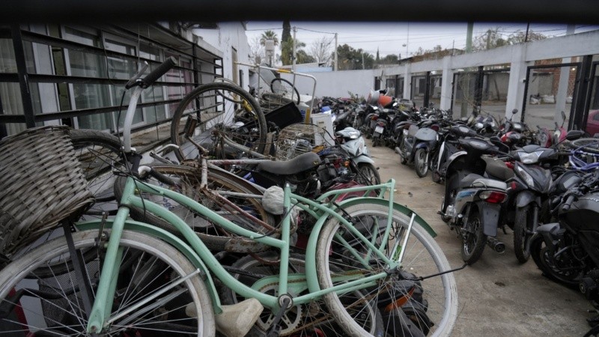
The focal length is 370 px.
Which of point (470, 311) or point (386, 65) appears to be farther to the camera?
point (386, 65)

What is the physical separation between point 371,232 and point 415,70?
13.5m

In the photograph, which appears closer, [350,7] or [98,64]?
[350,7]

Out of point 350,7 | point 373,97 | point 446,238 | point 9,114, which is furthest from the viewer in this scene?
point 373,97

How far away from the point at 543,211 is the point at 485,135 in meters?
3.04

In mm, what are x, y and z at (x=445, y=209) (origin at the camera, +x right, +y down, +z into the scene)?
(1688, 473, 4258)

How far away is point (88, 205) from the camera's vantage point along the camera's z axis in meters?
1.47

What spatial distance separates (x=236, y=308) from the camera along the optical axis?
171cm

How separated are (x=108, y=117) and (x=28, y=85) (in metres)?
1.78

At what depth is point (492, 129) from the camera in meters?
6.39

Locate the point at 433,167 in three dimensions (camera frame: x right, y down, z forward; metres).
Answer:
(2.26, -0.02, 6.22)

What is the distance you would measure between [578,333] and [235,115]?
4623 mm

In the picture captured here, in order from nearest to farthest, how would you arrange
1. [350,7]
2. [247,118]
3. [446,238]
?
[350,7] < [446,238] < [247,118]

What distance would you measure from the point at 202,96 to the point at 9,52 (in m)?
2.33

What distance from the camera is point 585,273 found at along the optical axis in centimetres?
268

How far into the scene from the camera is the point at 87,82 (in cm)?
258

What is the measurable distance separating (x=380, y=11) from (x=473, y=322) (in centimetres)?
268

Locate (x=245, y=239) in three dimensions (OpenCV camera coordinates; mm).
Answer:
(-292, 381, 1976)

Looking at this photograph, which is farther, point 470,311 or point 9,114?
point 470,311

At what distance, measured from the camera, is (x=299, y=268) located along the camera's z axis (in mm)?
2150

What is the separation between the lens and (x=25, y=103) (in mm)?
1853

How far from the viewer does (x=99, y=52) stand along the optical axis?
9.29 ft

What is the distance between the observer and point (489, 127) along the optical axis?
6.39 meters
